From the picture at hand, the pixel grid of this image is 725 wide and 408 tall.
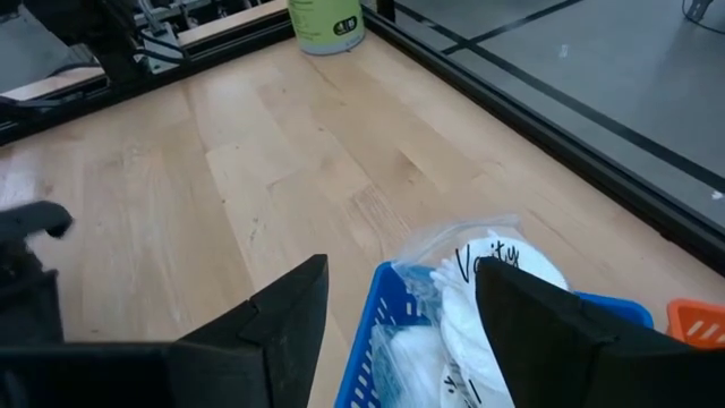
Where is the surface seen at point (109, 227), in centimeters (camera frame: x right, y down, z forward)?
(-26.2, 2.2, 37.3)

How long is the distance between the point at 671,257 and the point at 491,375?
0.203 m

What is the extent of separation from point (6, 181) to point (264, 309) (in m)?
0.572

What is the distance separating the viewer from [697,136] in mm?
1410

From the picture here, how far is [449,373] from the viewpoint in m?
0.179

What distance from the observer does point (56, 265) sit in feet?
1.146

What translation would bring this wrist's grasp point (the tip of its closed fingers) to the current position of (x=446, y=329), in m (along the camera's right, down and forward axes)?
(0.030, 0.042, 0.070)

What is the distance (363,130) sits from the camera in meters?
0.416

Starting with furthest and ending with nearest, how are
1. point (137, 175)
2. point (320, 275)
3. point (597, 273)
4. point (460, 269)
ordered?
point (137, 175), point (597, 273), point (460, 269), point (320, 275)

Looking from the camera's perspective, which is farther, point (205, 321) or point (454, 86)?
point (454, 86)

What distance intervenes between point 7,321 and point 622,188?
1.493 ft

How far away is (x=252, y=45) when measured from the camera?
582 mm

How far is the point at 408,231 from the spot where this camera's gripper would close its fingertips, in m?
0.209

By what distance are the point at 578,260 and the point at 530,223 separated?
45 mm

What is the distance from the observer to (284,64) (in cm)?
54.4

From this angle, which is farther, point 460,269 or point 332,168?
point 332,168

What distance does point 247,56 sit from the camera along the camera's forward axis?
58.1cm

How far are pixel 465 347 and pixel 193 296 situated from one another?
0.766 feet

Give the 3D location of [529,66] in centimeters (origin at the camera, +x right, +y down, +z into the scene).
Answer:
(84.3, -71.0, 185.7)

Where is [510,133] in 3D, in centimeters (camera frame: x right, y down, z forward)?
(15.1, -7.5, 37.8)

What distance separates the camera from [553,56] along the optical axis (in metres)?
1.884

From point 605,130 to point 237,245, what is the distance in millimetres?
1642

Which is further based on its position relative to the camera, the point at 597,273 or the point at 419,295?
the point at 597,273

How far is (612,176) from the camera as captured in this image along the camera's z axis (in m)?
0.301

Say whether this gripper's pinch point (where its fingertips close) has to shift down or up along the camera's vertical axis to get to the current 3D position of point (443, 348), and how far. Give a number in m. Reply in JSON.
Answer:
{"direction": "down", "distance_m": 0.056}

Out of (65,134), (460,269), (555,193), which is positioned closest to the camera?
(460,269)

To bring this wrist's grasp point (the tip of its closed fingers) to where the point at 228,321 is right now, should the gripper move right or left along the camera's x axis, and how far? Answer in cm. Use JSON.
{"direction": "left", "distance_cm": 3.5}
